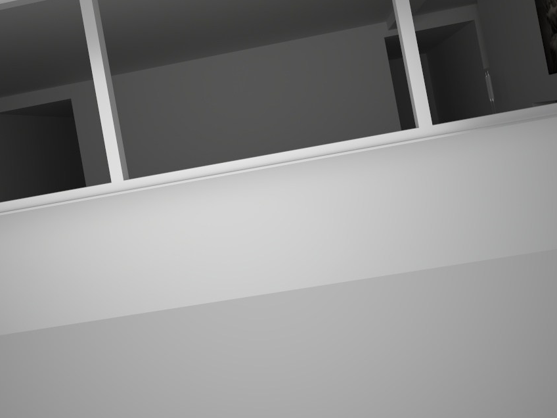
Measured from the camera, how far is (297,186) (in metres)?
3.91

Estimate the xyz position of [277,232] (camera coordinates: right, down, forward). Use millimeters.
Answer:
(-7, 155, 3958)

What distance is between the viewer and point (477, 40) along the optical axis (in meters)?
8.83

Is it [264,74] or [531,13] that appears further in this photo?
[264,74]

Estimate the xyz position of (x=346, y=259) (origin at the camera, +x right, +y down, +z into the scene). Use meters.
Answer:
(0.45, 0.33, 3.95)

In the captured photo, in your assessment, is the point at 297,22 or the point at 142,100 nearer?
the point at 297,22

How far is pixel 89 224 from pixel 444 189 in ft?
7.93

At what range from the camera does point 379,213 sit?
3.89 m

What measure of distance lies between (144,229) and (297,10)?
155 inches

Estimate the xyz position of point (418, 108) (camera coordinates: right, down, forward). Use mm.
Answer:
(848, -603, 3477)

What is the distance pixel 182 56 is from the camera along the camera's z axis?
8588mm

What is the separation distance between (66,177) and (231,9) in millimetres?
7203

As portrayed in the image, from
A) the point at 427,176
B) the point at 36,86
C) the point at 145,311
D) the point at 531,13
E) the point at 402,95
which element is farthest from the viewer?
the point at 402,95

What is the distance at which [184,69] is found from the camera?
916cm

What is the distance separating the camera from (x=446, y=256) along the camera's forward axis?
390cm

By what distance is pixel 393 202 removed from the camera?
3879mm

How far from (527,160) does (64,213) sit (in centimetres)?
313

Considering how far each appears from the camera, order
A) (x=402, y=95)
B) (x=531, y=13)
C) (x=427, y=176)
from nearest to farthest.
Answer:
(x=427, y=176) → (x=531, y=13) → (x=402, y=95)

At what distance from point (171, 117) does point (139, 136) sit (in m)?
0.61

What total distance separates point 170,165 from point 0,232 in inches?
212

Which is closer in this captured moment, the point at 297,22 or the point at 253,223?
the point at 253,223

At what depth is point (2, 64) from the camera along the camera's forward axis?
6.82 m

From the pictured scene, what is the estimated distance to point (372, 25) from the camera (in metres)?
8.87
